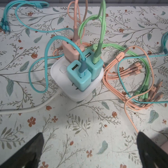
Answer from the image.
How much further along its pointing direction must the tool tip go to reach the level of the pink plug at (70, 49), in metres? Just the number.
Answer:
0.114
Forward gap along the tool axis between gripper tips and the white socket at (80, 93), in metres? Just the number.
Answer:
0.100
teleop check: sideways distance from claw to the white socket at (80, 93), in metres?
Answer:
left by 0.017
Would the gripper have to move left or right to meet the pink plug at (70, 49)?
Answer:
left
